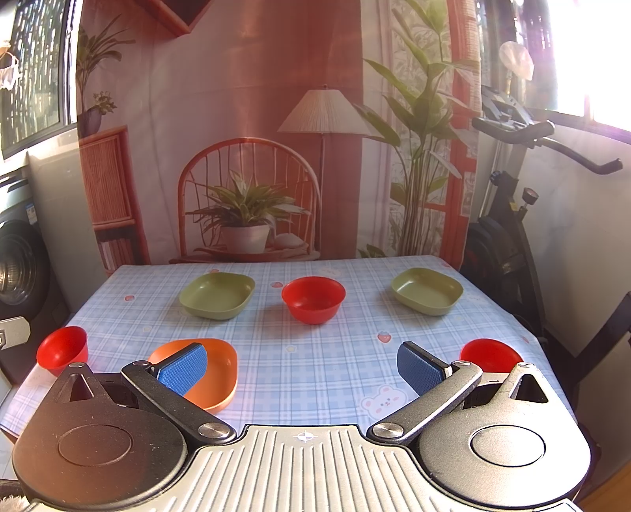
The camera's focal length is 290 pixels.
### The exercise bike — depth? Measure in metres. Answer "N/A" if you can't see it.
0.762m.

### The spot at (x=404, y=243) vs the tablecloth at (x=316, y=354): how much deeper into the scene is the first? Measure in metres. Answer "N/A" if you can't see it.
0.421m.

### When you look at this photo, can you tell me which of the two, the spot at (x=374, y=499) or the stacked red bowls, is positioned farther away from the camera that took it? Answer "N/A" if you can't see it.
N/A

